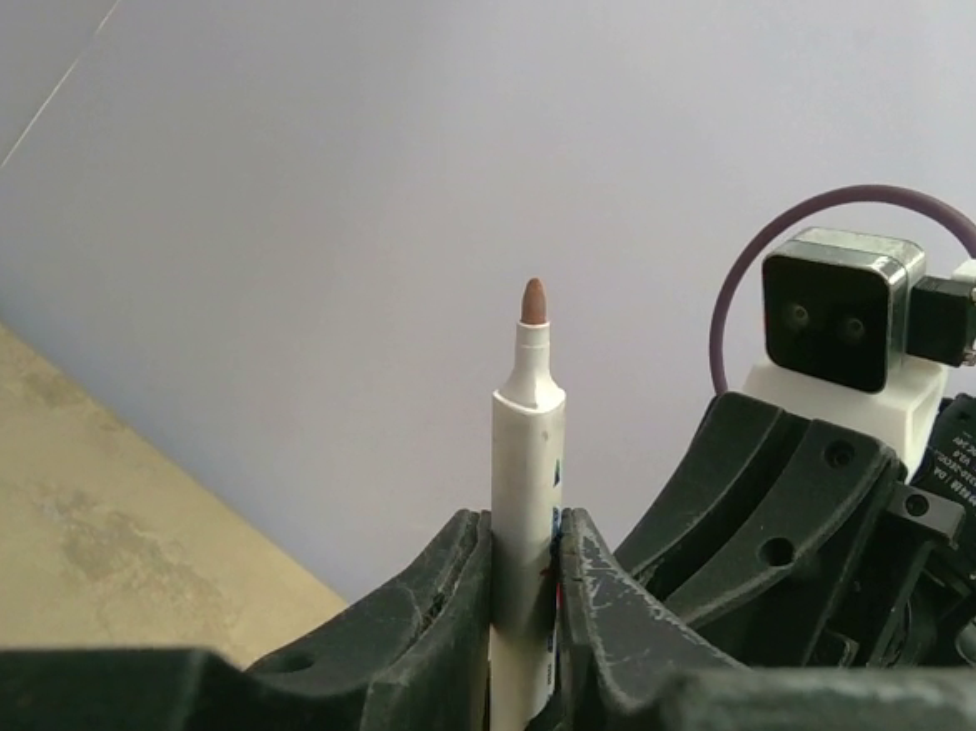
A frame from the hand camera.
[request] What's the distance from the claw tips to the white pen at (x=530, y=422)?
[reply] The fingertips are 3.7 centimetres from the white pen at (x=530, y=422).
